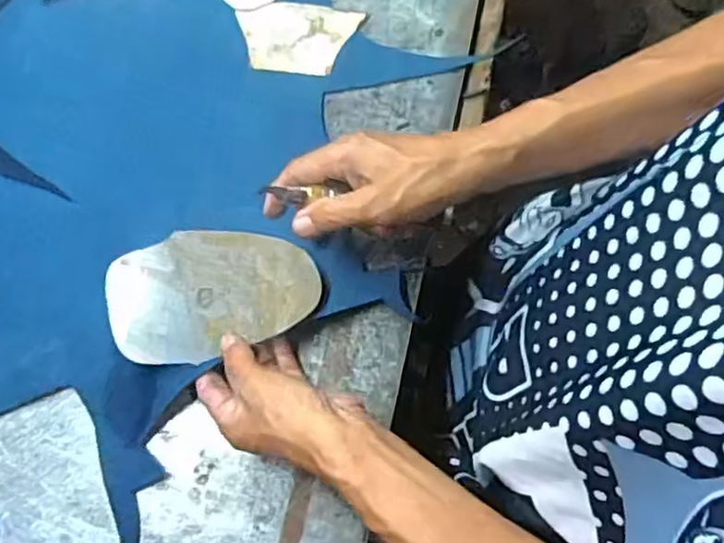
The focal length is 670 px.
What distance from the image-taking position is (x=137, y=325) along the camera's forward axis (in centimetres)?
47.7

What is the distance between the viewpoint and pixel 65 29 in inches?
22.85

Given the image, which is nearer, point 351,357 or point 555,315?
point 555,315

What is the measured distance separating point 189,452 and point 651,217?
352 millimetres

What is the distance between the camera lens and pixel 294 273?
497 mm

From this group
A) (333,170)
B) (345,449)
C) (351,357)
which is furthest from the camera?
(351,357)

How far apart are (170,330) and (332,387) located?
0.127 m

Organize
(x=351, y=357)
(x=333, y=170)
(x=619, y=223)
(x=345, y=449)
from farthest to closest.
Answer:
(x=351, y=357) > (x=333, y=170) > (x=345, y=449) > (x=619, y=223)

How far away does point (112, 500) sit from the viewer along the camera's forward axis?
1.590 ft

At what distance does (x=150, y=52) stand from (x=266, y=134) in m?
0.122

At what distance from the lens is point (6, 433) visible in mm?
494

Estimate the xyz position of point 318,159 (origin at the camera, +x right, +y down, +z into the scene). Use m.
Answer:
(-0.030, -0.075, 0.462)

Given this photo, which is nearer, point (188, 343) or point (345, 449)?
point (345, 449)

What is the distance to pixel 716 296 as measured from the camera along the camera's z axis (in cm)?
28.5

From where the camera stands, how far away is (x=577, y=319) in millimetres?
370

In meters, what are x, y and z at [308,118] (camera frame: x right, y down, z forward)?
(-0.046, -0.127, 0.573)

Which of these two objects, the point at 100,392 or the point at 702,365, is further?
the point at 100,392

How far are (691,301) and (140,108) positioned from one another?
0.455 meters

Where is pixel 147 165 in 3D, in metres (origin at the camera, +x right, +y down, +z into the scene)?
(-0.179, -0.087, 0.561)

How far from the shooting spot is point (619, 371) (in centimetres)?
31.1

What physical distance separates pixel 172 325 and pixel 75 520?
15.9cm

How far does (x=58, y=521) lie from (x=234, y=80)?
0.376 meters

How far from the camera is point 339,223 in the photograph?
0.451 metres
